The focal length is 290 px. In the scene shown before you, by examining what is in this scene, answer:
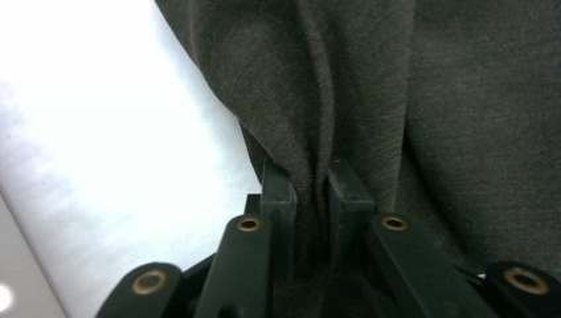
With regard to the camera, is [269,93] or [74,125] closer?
[269,93]

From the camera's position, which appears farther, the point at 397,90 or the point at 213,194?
the point at 213,194

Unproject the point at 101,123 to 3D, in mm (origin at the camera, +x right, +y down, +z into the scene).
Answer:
(-74, -15, 117)

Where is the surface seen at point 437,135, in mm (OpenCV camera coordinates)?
(54, -8, 99)

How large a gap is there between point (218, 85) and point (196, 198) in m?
0.05

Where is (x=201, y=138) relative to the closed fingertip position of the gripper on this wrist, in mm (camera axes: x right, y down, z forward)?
(-42, -16, 6)

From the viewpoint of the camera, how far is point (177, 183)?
0.381 ft

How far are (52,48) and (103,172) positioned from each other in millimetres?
59

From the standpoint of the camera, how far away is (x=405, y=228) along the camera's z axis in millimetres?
68

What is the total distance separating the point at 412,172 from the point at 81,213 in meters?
0.13

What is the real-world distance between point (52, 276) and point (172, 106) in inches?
3.09

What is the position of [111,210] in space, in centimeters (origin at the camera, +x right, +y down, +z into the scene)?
(-6.7, 2.0, 11.3)

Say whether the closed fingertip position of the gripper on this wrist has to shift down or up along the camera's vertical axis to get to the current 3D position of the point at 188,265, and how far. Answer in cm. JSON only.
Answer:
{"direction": "down", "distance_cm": 3.4}

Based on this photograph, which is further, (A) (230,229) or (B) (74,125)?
(B) (74,125)

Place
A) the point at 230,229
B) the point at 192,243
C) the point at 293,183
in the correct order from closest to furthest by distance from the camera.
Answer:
the point at 230,229 < the point at 293,183 < the point at 192,243

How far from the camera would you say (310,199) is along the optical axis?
91mm

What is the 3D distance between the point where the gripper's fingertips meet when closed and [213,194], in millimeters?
37

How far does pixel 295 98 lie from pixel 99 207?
87 millimetres

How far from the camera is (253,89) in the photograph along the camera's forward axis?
0.09 m

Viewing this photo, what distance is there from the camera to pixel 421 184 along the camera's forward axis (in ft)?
0.35

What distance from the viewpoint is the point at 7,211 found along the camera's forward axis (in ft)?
0.36

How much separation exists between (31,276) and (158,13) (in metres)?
0.12

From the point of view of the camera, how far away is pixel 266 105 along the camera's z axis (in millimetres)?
92

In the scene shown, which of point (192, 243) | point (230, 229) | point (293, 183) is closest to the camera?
point (230, 229)

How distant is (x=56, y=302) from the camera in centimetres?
10.6

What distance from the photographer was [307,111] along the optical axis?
9.5cm

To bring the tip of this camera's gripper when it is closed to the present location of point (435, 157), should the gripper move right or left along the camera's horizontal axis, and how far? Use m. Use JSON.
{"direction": "right", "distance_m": 0.044}
